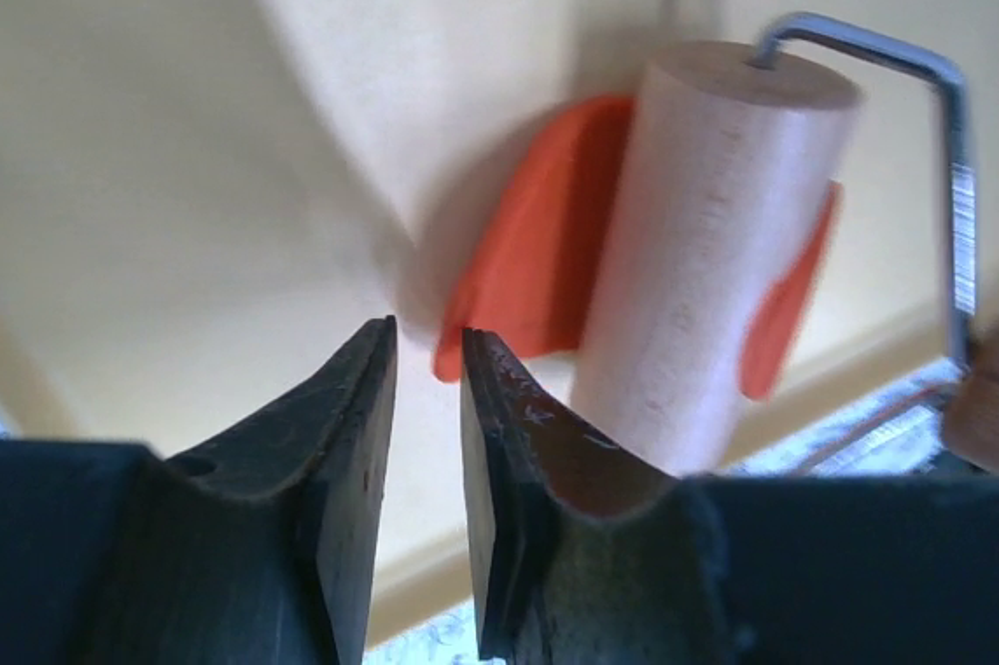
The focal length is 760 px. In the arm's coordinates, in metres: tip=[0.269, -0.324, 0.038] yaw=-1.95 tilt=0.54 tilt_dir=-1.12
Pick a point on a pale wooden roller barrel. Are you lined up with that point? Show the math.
Pale wooden roller barrel: at (742, 126)
Going straight down, the gripper lands at: (381, 285)
Gap right in the image ≈ 0.053 m
Gap up in the image ≈ 0.045 m
Image right, in the arm's axes = (cos(yaw), sin(yaw)) = (cos(-1.95), sin(-1.95)) = (-0.370, -0.929)
Image up, in the arm's axes = (-sin(yaw), cos(yaw)) = (0.929, -0.370)
Move = gap right × image right + gap up × image up = 0.053 × (-0.370, -0.929) + 0.045 × (0.929, -0.370) = (0.022, -0.066) m
New position = tip + move = (0.269, -0.324) + (0.022, -0.066) = (0.291, -0.390) m
Length of the move = √(0.022² + (-0.066)²) = 0.070 m
Lined up (within 0.02 m)? 0.070 ≥ 0.02, so no
